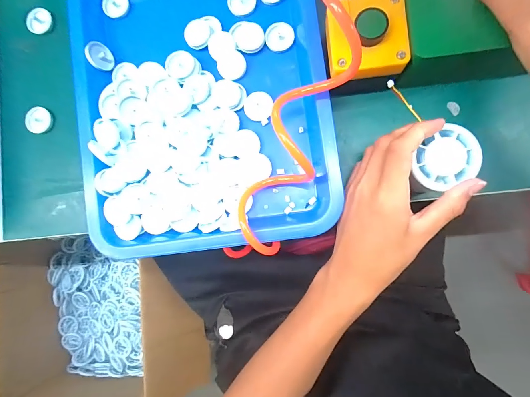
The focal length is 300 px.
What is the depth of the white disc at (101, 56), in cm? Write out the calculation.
Edges: (85, 56), (113, 56)
Real span ~ 3.2 cm
Span in pixels = 113 - 85 = 28 px
Depth = focal length * real span / span in pixels = 300 * 3.2 / 28 = 34.3 cm
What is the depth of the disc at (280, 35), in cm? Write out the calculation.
Edges: (264, 36), (295, 36)
Real span ~ 3.3 cm
Span in pixels = 295 - 264 = 31 px
Depth = focal length * real span / span in pixels = 300 * 3.3 / 31 = 31.9 cm
